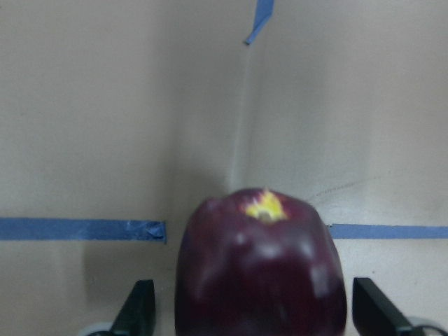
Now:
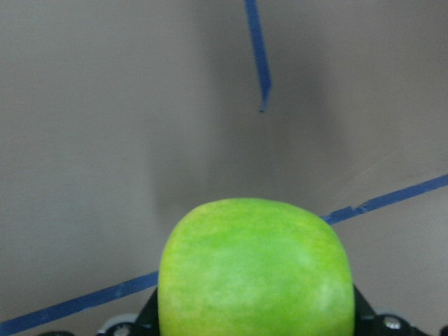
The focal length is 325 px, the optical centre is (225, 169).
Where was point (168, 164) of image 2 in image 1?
[77, 56]
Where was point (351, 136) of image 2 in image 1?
[341, 136]
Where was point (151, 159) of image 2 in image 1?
[51, 35]
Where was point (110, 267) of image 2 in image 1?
out of view
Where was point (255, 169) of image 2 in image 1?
[209, 124]
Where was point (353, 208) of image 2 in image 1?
hidden
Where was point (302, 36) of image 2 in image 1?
out of view
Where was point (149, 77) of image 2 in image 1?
out of view
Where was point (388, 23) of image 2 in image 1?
[426, 22]
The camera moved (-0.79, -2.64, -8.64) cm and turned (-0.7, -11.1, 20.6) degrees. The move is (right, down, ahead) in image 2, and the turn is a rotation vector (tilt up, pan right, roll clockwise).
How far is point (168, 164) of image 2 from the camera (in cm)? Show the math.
Same point in image 1: (77, 56)
Lens distortion: small
Corrected for the turn = (77, 56) rotated by (0.7, 11.1, -20.6) degrees = (118, 105)
Shift in y = 105 − 164 = -59 px
Pixels from centre = 105 − 169 = -64 px
Depth = (focal length × move down − pixels from centre × move ahead) ÷ shift = (325 × (-2.64) − (-64) × (-8.64)) ÷ (-59) = (-858 − 552.96) ÷ (-59) = -1410.96 ÷ (-59) = 23.9 cm
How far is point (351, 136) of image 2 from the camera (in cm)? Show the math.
Same point in image 1: (341, 136)
Lens distortion: small
Corrected for the turn = (341, 136) rotated by (0.7, 11.1, -20.6) degrees = (395, 75)
Shift in y = 75 − 136 = -61 px
Pixels from centre = 75 − 169 = -94 px
Depth = (focal length × move down − pixels from centre × move ahead) ÷ shift = (325 × (-2.64) − (-94) × (-8.64)) ÷ (-61) = (-858 − 812.16) ÷ (-61) = -1670.16 ÷ (-61) = 27.4 cm
